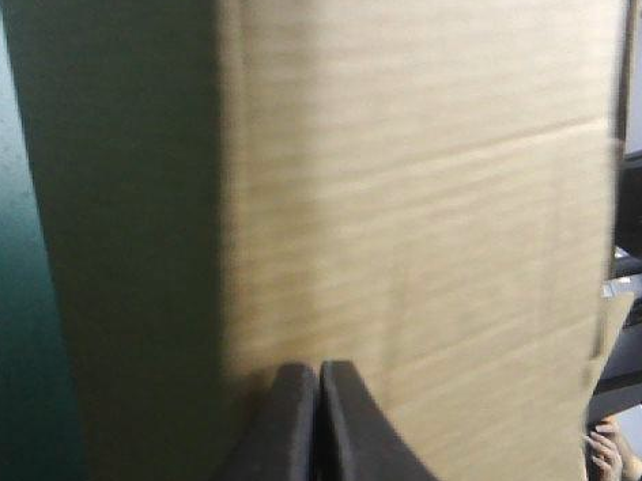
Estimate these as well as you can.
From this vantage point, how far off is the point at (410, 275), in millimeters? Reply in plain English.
About 135 mm.
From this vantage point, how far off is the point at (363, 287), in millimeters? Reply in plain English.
About 128 mm.
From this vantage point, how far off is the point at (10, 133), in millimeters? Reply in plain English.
About 320 mm.
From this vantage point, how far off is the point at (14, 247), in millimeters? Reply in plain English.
About 306 mm.
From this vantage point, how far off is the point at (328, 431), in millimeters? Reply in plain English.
About 95 mm.
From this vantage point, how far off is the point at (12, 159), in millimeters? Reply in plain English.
About 317 mm.
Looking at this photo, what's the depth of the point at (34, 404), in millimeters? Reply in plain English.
Looks like 293 mm.
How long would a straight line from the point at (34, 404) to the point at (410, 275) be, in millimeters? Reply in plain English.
222 mm
